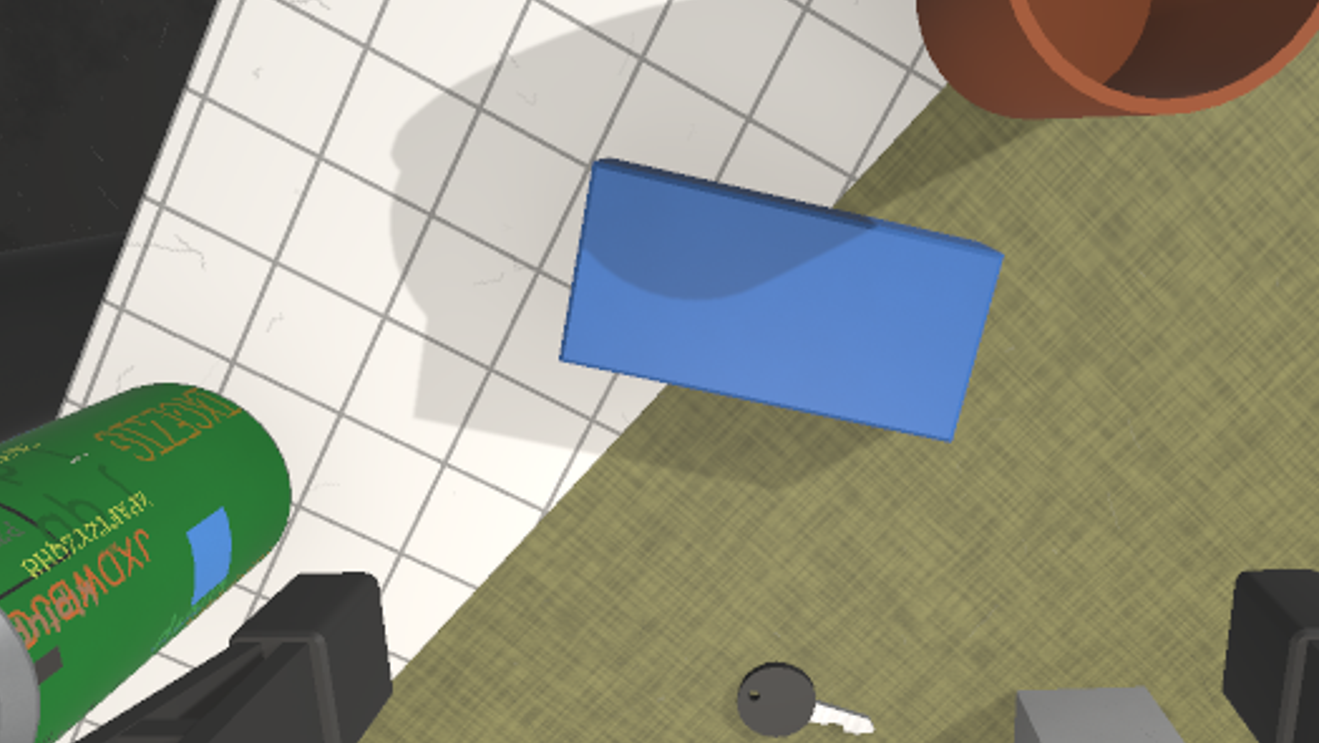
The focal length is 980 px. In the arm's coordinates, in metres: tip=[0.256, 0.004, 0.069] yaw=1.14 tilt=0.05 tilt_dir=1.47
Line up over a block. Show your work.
Block: pixel (776, 300)
Going straight down, the gripper lands at: (774, 345)
Error right in the image ≈ 0.001 m
Error up in the image ≈ 0.013 m
Image right, in the arm's axes = (cos(yaw), sin(yaw)) = (cos(1.14), sin(1.14)) = (0.418, 0.909)
Image up, in the arm's axes = (-sin(yaw), cos(yaw)) = (-0.909, 0.418)
Move = error right × image right + error up × image up = 0.001 × (0.418, 0.909) + 0.013 × (-0.909, 0.418) = (-0.011, 0.006) m
Target = tip + move = (0.256, 0.004) + (-0.011, 0.006) = (0.245, 0.010) m
Length of the move = √((-0.011)² + 0.006²) = 0.013 m
Lined up before the move (within 0.02 m)? 0.013 < 0.02, so yes
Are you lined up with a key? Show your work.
Key: pixel (789, 703)
Going straight down, the gripper lands at: (774, 345)
Error right in the image ≈ 0.004 m
Error up in the image ≈ -0.131 m
Image right, in the arm's axes = (cos(yaw), sin(yaw)) = (cos(1.14), sin(1.14)) = (0.418, 0.909)
Image up, in the arm's axes = (-sin(yaw), cos(yaw)) = (-0.909, 0.418)
Move = error right × image right + error up × image up = 0.004 × (0.418, 0.909) + (-0.131) × (-0.909, 0.418) = (0.121, -0.051) m
Target = tip + move = (0.256, 0.004) + (0.121, -0.051) = (0.377, -0.047) m
Length of the move = √(0.121² + (-0.051)²) = 0.131 m
Lined up (within 0.02 m)? 0.131 ≥ 0.02, so no
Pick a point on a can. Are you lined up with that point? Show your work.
Can: pixel (112, 550)
Going straight down, the gripper lands at: (774, 345)
Error right in the image ≈ -0.154 m
Error up in the image ≈ -0.034 m
Image right, in the arm's axes = (cos(yaw), sin(yaw)) = (cos(1.14), sin(1.14)) = (0.418, 0.909)
Image up, in the arm's axes = (-sin(yaw), cos(yaw)) = (-0.909, 0.418)
Move = error right × image right + error up × image up = -0.154 × (0.418, 0.909) + (-0.034) × (-0.909, 0.418) = (-0.033, -0.154) m
Target = tip + move = (0.256, 0.004) + (-0.033, -0.154) = (0.223, -0.150) m
Length of the move = √((-0.033)² + (-0.154)²) = 0.157 m
Lined up (within 0.02 m)? 0.157 ≥ 0.02, so no
